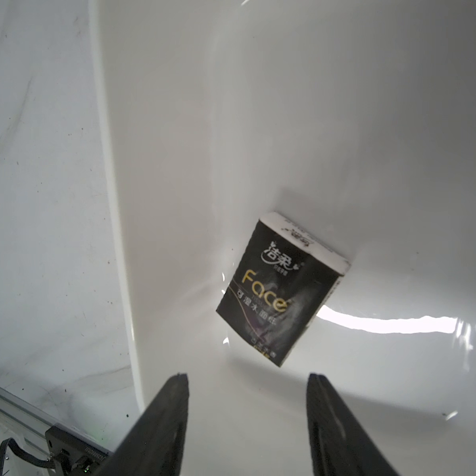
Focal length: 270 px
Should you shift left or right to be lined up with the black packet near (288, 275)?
right
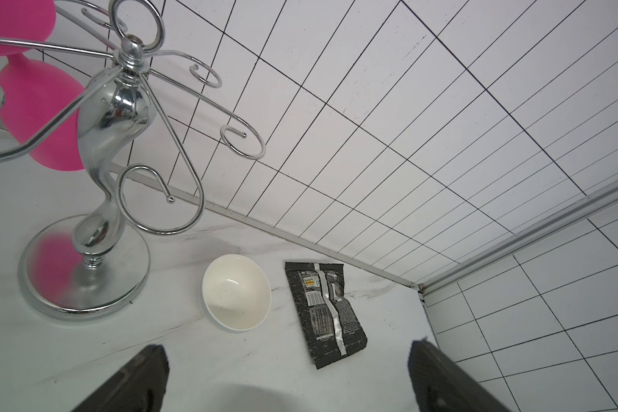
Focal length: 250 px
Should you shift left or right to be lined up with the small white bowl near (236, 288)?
left
